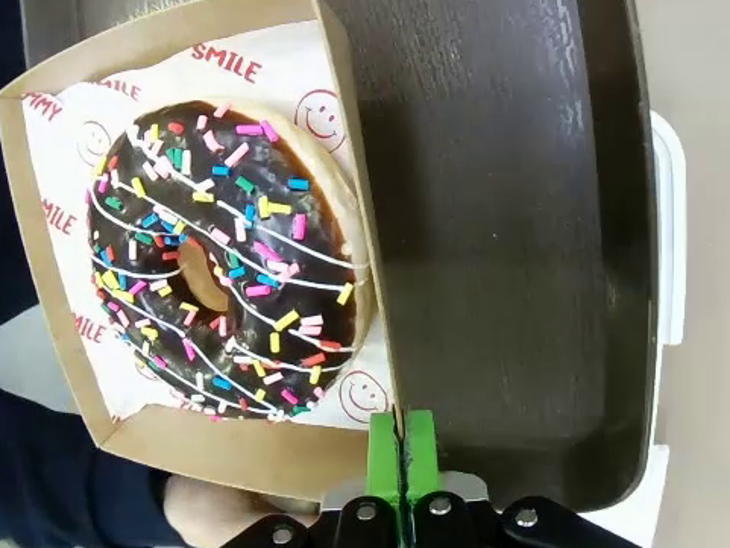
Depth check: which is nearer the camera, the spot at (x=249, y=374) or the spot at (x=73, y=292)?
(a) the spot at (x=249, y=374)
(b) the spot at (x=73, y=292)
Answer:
(a) the spot at (x=249, y=374)
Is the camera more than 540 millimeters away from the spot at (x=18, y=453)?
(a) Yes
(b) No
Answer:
(b) No
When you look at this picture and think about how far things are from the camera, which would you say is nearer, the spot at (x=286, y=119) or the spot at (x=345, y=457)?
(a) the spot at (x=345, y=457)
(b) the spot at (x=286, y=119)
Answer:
(b) the spot at (x=286, y=119)
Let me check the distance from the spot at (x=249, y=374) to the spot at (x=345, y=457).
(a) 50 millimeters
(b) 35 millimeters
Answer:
(a) 50 millimeters
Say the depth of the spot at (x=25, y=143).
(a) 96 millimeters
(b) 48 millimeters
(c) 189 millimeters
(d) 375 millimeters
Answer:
(c) 189 millimeters
